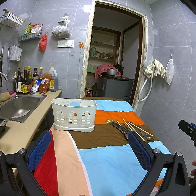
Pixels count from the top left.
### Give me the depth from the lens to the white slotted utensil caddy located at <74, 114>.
34.3 centimeters

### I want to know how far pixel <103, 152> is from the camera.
28.3 centimeters

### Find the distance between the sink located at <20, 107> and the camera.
63.1 centimeters

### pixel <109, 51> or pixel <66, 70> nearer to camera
pixel <66, 70>

